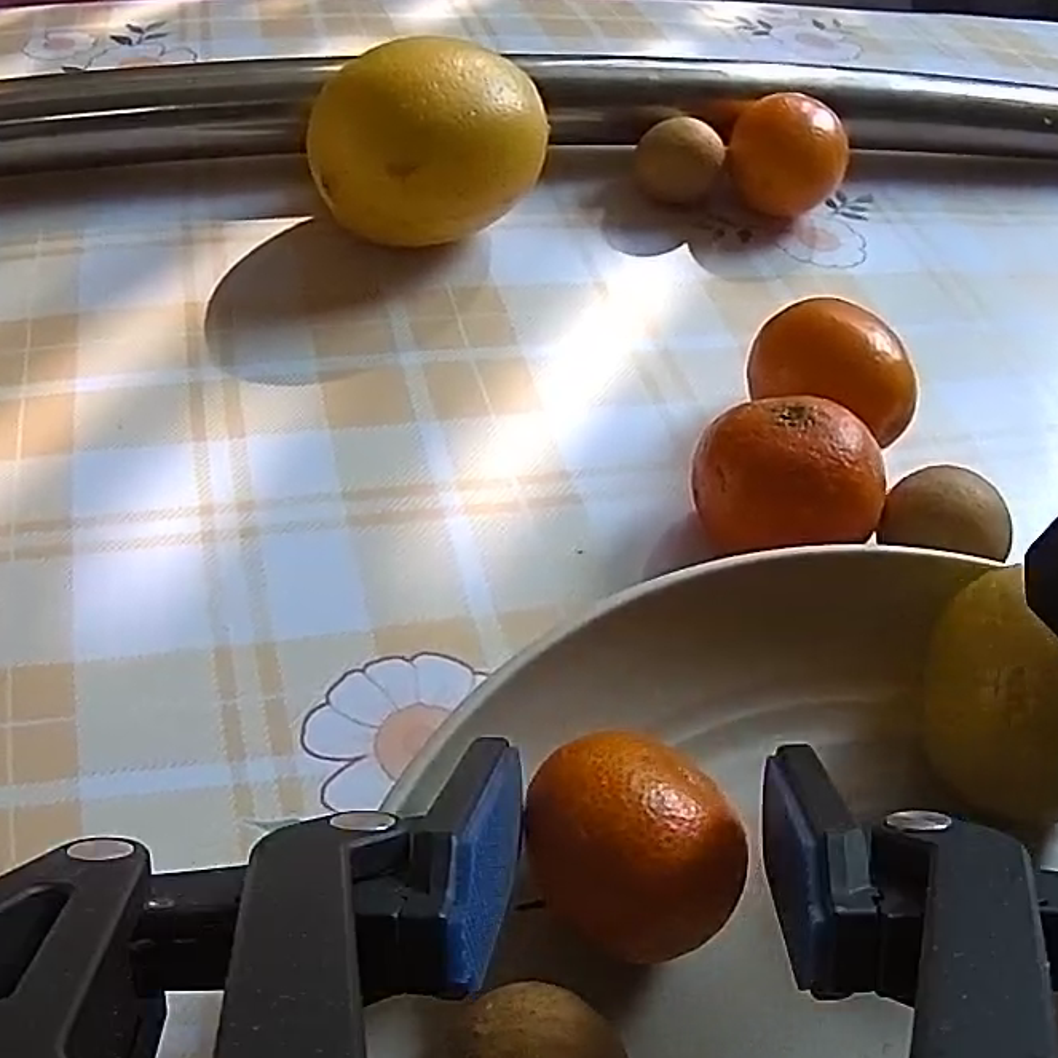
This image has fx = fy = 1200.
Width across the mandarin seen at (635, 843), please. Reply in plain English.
Best guess: 3.1 centimetres.
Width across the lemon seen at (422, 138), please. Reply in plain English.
Roughly 5.9 centimetres.
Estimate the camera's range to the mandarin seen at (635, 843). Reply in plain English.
14.3 centimetres, roughly.
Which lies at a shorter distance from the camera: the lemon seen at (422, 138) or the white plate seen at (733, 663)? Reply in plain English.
That would be the white plate.
